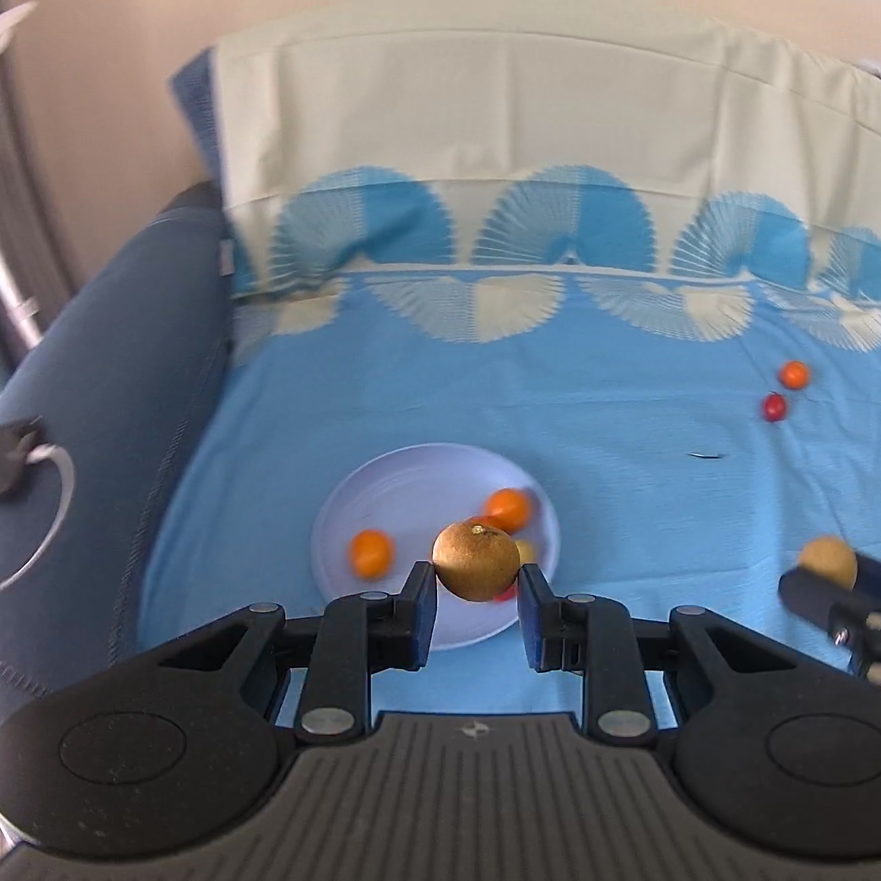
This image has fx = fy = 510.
Question: open gripper how much for the orange fruit seen at (371, 549)?
Answer: Best guess: 3.5 cm.

Question: Determine the distance from the dark blue armrest seen at (122, 380) to the brown round fruit seen at (476, 561).
Answer: Best guess: 42.5 cm.

Question: Estimate depth: the orange fruit seen at (371, 549).
Answer: Approximately 38.1 cm.

Question: Compare the brown round fruit seen at (476, 561) with the dark blue armrest seen at (122, 380): which one is closer to the camera?
Answer: That's the brown round fruit.

